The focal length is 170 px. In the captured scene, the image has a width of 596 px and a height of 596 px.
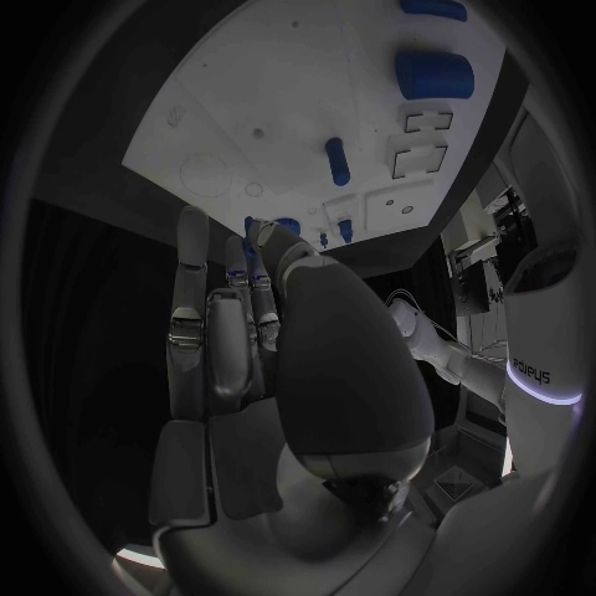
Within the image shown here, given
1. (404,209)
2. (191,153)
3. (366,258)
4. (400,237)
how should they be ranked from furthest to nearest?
(366,258)
(400,237)
(404,209)
(191,153)

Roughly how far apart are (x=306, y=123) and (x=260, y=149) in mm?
46

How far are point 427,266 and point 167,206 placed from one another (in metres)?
1.66

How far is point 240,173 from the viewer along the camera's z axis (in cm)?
16.3

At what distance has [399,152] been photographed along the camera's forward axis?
12.8 centimetres

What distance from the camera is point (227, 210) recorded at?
0.728ft

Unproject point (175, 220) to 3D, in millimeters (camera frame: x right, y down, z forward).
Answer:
(-187, -97, 215)

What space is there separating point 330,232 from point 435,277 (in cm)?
142.7

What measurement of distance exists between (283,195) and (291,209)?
3.2 centimetres

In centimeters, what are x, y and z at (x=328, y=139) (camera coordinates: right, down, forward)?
(3.2, -11.8, 12.8)

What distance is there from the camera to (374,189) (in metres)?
0.21

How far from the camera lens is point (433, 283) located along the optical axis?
115.6 centimetres

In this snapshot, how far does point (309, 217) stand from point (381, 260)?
0.38 metres

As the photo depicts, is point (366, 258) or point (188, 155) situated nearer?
point (188, 155)

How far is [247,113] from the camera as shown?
0.10 m

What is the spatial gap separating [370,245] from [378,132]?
0.30 meters

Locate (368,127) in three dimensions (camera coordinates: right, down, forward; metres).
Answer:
(0.072, -0.133, 0.121)

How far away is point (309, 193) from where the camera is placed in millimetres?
210

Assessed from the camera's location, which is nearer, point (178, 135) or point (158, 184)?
point (178, 135)

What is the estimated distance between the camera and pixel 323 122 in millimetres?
112

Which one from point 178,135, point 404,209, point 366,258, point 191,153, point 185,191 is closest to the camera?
point 178,135

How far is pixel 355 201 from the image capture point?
9.02 inches

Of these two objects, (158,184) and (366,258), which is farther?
(366,258)
